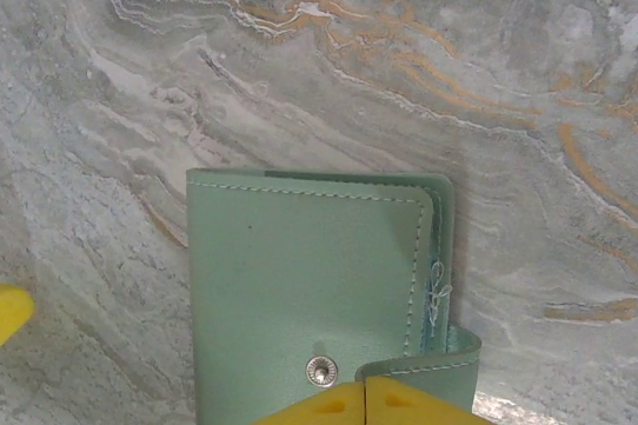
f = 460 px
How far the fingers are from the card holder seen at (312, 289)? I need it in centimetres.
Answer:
3.8 cm
